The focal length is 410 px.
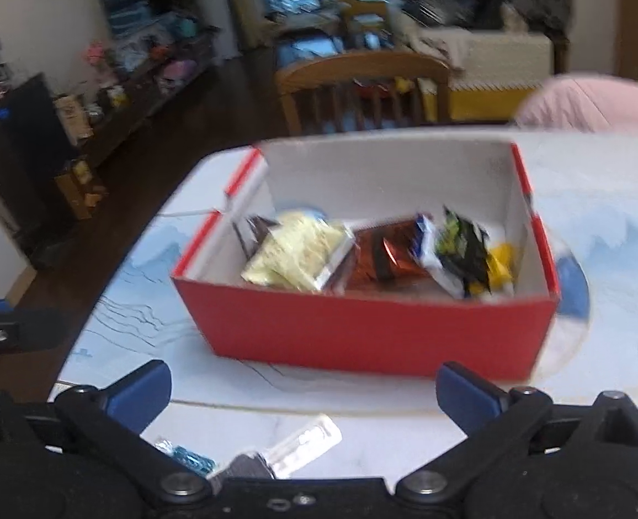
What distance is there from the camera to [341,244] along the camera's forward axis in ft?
1.24

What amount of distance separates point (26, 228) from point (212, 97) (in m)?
2.03

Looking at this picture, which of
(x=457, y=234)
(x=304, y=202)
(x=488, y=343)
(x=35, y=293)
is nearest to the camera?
(x=488, y=343)

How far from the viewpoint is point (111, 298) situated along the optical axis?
45.7 cm

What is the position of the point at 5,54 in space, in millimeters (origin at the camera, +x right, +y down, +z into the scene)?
(-1932, -1295, 1754)

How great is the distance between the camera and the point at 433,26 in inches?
82.44

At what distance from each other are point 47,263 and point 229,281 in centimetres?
197.8

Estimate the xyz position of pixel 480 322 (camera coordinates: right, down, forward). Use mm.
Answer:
(103, 40, 247)

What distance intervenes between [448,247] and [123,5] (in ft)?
12.40

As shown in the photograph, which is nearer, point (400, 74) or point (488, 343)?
point (488, 343)

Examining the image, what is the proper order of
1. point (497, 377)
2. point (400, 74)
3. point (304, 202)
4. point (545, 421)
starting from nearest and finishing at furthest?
point (545, 421), point (497, 377), point (304, 202), point (400, 74)

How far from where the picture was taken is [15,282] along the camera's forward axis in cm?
169.0

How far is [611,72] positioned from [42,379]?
309.7 cm

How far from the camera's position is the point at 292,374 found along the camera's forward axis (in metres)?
0.34

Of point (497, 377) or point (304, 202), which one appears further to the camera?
point (304, 202)

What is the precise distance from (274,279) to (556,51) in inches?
81.19

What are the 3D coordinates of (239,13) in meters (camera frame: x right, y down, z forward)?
(-0.895, -2.853, 4.096)

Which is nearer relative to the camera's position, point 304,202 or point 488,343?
point 488,343

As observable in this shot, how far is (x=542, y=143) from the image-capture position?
22.02 inches

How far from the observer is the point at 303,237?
0.34m

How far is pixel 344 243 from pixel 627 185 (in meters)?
0.43

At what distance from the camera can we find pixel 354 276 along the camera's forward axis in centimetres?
37.1

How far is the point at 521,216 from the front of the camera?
1.105 feet
